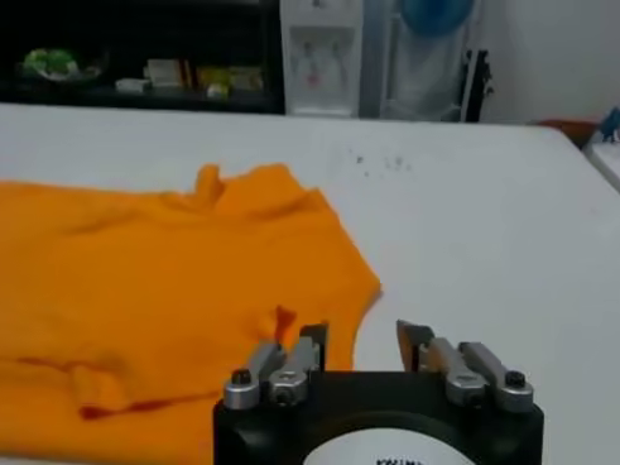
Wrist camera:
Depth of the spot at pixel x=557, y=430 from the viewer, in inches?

Roughly 10.3 inches from the viewpoint.

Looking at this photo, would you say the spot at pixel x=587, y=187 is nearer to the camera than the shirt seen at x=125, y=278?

No

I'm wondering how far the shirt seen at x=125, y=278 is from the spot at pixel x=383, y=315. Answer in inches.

About 9.2 inches apart.

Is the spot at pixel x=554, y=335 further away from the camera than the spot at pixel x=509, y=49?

No

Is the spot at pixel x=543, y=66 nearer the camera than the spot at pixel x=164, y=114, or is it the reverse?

That would be the spot at pixel x=164, y=114.

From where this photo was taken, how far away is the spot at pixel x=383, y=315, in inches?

13.7 inches.

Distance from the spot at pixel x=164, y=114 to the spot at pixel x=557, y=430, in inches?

Straight line: 28.0 inches.

